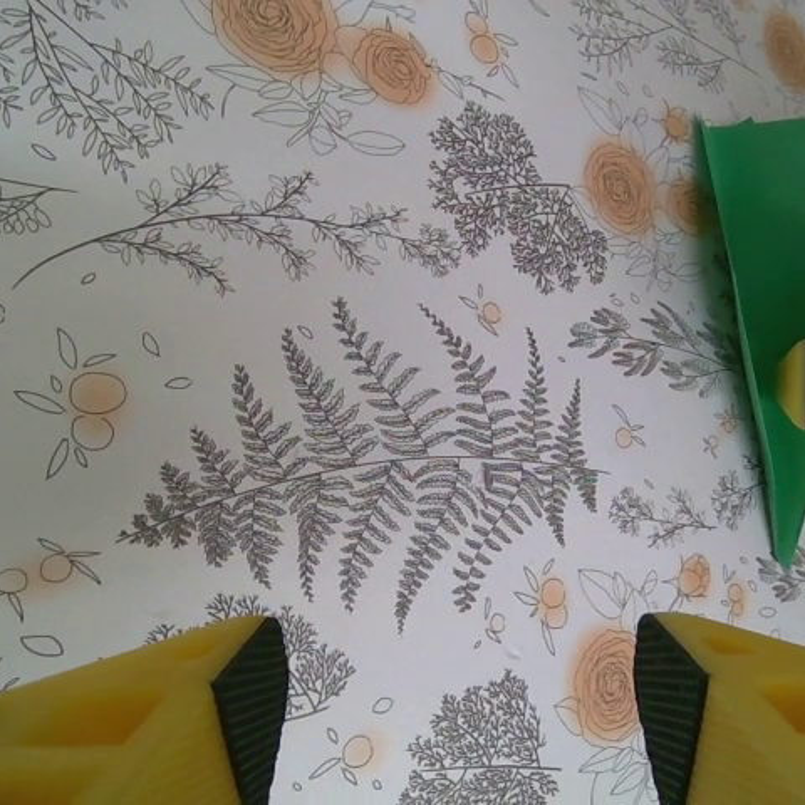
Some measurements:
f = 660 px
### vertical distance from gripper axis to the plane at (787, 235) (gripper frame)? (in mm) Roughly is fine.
up 14

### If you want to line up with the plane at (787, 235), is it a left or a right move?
right

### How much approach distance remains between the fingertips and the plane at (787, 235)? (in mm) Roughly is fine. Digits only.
220

